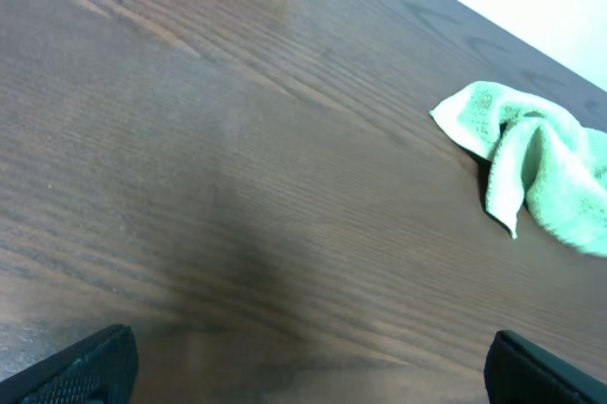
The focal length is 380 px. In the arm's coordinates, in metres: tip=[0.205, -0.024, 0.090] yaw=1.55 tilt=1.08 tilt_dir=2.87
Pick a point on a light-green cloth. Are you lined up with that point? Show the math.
Light-green cloth: pixel (597, 188)
Spot straight below the gripper: (210, 394)
Offset right in the image ≈ 0.306 m
Offset up in the image ≈ 0.180 m
Image right, in the arm's axes = (cos(yaw), sin(yaw)) = (cos(1.55), sin(1.55)) = (0.021, 1.000)
Image up, in the arm's axes = (-sin(yaw), cos(yaw)) = (-1.000, 0.021)
Move = offset right × image right + offset up × image up = 0.306 × (0.021, 1.000) + 0.180 × (-1.000, 0.021) = (-0.174, 0.310) m
Goal = tip + move = (0.205, -0.024) + (-0.174, 0.310) = (0.031, 0.286) m
Distance to move = √((-0.174)² + 0.310²) = 0.355 m
Lined up (within 0.02 m)? 0.355 ≥ 0.02, so no
